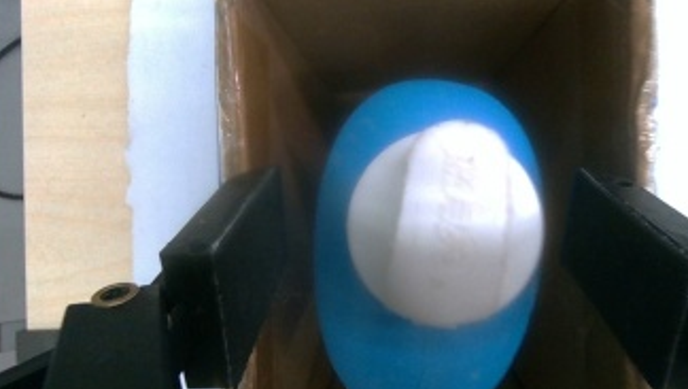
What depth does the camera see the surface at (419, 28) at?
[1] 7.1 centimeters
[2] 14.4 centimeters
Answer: [2]
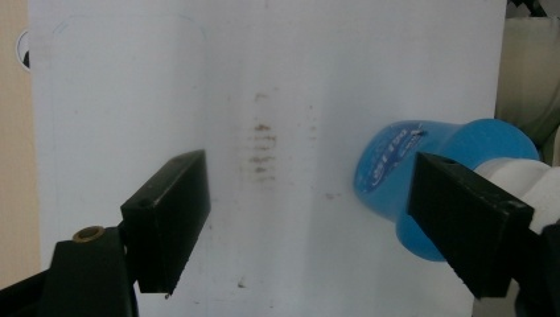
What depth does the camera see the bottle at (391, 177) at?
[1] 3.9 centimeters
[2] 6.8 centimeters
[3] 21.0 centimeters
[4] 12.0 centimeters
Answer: [3]
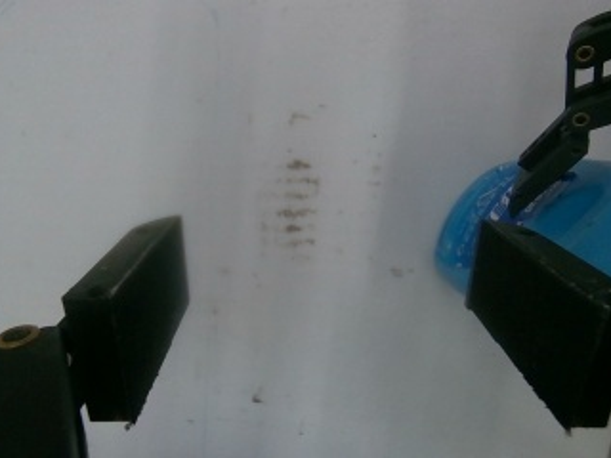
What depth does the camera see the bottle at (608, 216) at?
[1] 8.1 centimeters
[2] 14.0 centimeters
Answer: [2]
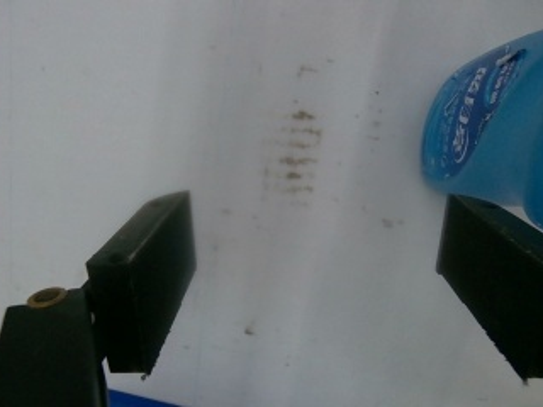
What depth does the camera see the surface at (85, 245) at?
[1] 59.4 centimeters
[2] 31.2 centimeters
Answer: [2]
